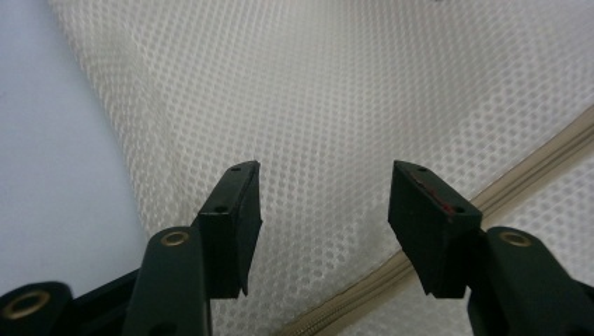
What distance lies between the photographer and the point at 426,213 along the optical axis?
0.257 ft

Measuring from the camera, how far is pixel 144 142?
0.13 metres

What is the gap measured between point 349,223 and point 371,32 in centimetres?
11.8

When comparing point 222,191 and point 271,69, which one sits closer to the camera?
point 222,191

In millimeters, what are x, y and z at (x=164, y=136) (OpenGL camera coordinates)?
(-60, 14, -137)

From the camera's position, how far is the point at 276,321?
0.313ft

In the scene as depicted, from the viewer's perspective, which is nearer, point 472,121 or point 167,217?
point 167,217

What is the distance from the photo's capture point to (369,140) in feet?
0.48

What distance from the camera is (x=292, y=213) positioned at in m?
0.12

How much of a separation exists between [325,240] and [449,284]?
0.144ft

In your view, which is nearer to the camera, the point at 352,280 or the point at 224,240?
the point at 224,240

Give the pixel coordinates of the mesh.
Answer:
(350,84)

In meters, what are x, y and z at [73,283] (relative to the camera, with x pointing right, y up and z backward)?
(-0.081, -0.042, -0.110)

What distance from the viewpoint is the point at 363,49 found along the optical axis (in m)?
0.17

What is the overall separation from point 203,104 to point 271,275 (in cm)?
9.1

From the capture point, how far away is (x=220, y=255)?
0.07 m

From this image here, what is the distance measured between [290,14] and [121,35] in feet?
0.30

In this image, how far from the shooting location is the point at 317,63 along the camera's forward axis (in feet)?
0.55
